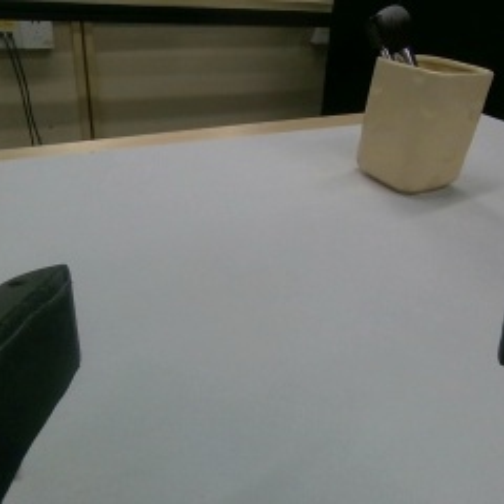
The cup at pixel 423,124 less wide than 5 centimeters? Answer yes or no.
no

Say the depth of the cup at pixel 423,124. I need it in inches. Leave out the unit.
15.0

